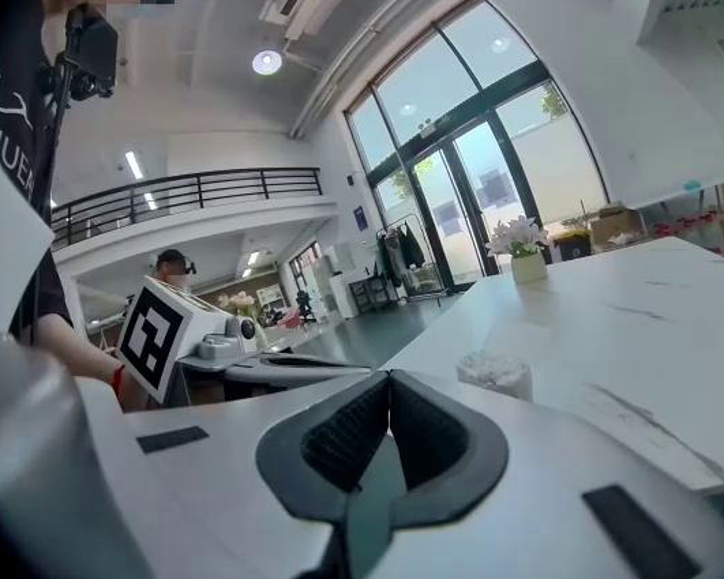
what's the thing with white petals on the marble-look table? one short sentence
It's a bunch of white flowers in a pot.

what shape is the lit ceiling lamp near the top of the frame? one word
Round

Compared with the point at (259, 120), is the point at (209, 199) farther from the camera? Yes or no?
no

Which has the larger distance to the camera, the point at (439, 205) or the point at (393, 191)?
the point at (393, 191)

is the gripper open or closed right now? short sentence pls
The gripper is closed, with its fingertips touching.

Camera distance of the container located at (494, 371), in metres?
0.15 m

